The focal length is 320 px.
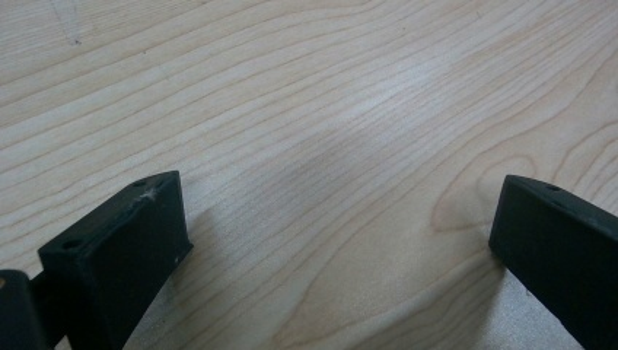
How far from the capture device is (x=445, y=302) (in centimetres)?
9.2

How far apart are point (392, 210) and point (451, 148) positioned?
33mm

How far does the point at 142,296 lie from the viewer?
0.224 ft

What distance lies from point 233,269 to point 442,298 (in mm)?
62

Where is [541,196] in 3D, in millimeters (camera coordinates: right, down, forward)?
(52, 5, 71)

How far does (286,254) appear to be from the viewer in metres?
0.097

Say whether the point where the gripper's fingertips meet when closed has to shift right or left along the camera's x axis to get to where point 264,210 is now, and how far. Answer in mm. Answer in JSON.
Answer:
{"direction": "left", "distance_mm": 24}

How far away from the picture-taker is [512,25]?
0.447 feet

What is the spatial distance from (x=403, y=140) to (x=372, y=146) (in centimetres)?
1.1

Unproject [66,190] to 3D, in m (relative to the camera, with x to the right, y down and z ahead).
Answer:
(-0.081, 0.005, 0.105)

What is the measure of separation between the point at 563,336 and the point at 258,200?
96 millimetres

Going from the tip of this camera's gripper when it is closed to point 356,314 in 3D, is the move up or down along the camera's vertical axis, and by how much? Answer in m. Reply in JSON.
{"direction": "down", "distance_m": 0.032}

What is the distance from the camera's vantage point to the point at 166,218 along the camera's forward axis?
0.077 m

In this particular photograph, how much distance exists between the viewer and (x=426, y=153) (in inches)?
4.37

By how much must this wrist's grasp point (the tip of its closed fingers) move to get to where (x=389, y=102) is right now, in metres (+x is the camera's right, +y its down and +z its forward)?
(0.021, -0.035, 0.006)

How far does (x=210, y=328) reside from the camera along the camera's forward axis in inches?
3.49

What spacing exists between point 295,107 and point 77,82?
0.086 metres

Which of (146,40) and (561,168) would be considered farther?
(146,40)

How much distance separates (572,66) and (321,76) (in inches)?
4.01

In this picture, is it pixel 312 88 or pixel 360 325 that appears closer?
pixel 360 325

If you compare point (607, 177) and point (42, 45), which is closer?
point (607, 177)

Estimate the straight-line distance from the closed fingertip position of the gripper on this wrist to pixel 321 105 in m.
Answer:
0.034

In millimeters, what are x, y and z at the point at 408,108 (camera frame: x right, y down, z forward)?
(37, -25, 119)

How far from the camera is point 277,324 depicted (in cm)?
8.9

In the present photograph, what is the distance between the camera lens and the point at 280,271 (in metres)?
0.095
